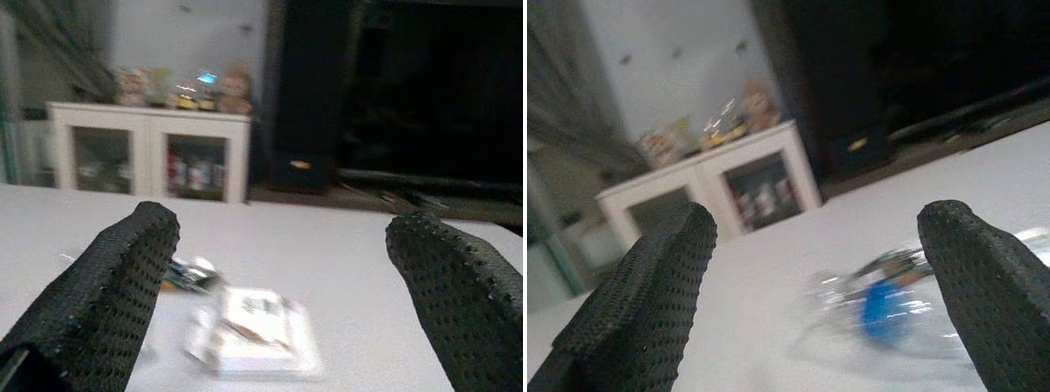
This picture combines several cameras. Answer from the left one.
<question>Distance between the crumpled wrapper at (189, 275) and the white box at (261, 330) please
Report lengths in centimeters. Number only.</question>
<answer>13.2</answer>
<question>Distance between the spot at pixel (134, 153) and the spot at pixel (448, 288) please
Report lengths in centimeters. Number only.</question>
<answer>121.8</answer>
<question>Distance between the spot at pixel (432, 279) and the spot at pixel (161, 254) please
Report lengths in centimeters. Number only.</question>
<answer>7.2</answer>
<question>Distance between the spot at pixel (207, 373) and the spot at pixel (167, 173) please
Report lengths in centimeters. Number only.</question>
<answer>101.6</answer>
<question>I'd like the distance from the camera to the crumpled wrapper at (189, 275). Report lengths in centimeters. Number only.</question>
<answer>38.7</answer>
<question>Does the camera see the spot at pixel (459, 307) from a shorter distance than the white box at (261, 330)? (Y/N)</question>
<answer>Y</answer>
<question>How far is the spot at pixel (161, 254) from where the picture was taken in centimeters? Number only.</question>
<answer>9.1</answer>
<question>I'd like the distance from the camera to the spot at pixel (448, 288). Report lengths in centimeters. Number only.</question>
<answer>7.5</answer>
